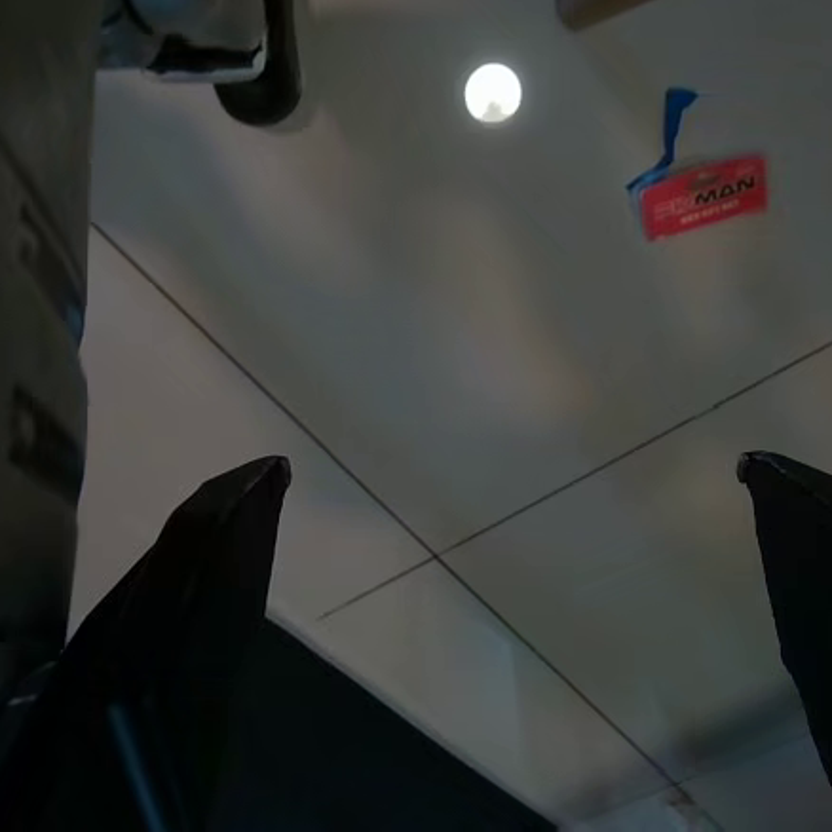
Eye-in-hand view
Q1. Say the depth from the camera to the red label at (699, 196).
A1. 58.4cm

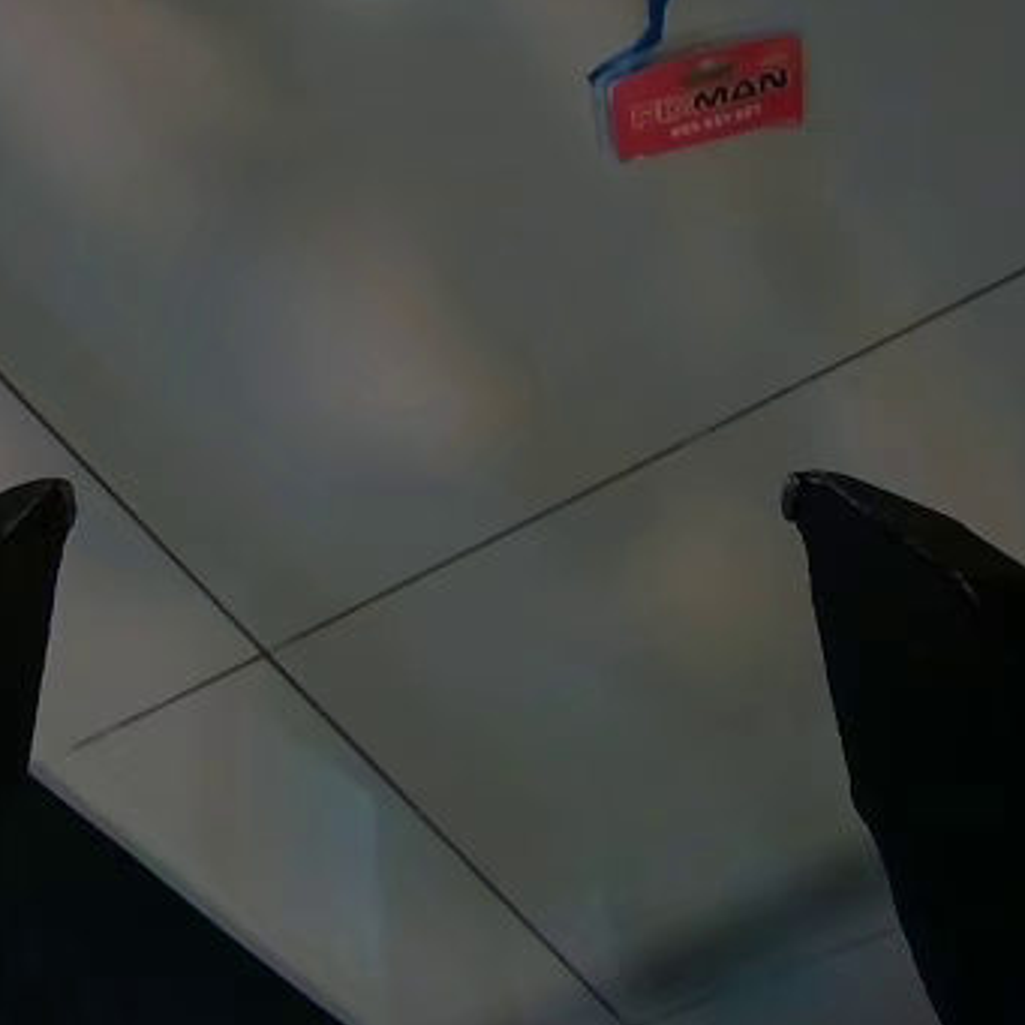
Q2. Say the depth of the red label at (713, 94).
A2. 59.2cm

